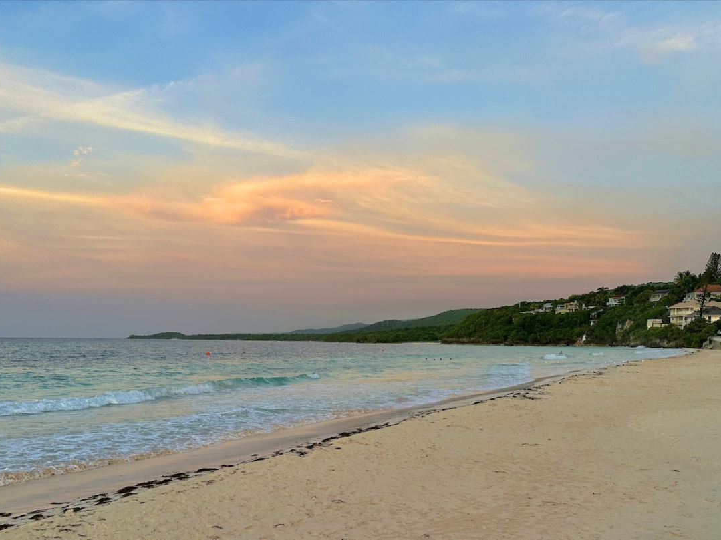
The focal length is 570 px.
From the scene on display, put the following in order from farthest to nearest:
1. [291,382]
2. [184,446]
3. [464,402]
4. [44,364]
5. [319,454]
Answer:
[44,364], [291,382], [464,402], [184,446], [319,454]

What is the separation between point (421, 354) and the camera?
248 ft

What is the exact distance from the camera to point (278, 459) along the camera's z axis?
374 inches

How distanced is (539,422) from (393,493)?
675cm

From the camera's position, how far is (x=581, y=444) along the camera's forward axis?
9644 mm

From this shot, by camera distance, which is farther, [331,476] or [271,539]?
[331,476]

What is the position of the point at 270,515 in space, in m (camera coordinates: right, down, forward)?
(-0.94, 2.64, 6.25)

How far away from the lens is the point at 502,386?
24770mm

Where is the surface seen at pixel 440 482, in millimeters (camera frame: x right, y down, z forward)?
(1052, 2793, 7421)

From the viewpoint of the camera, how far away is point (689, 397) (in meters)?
16.6

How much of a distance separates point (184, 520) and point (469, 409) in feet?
34.3

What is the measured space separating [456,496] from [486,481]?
838 mm

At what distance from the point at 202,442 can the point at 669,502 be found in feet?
29.6

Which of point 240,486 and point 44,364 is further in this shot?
point 44,364

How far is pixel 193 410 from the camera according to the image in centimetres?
1754

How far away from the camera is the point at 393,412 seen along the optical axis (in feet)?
53.6

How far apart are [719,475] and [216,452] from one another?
8.30m

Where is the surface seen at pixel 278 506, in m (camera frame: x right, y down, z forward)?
(-0.90, 2.68, 6.57)

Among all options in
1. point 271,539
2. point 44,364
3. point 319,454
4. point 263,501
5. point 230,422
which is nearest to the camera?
point 271,539

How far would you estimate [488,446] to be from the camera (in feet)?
32.4

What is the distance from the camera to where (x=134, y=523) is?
20.3 ft

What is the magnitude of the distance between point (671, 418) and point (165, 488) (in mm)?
10539

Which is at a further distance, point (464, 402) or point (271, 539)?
point (464, 402)
